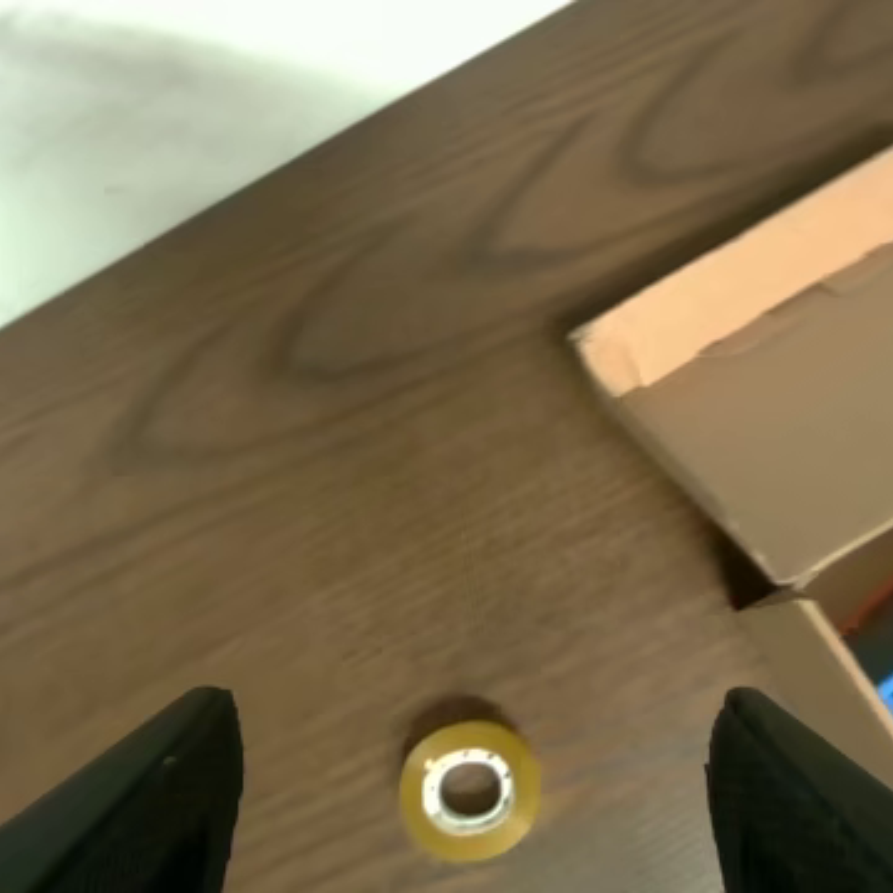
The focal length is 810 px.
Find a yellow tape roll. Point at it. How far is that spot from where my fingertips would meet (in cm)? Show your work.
Where the fingertips would meet: at (460, 734), depth ~ 9.5 cm
Yellow tape roll: at (470, 834), depth ~ 32.1 cm
Ahead = object depth - fingertip depth = 32.1 - 9.5 = 22.6 cm
Right of the fingertips ~ 0.2 cm
Down from the fingertips ~ 12.1 cm
Straight-line distance = sqrt(ahead**2 + right**2 + down**2) = sqrt(22.6**2 + 0.2**2 + 12.1**2) = 25.6 cm
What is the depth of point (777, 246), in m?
0.353
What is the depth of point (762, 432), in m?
0.309
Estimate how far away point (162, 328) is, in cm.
41.7
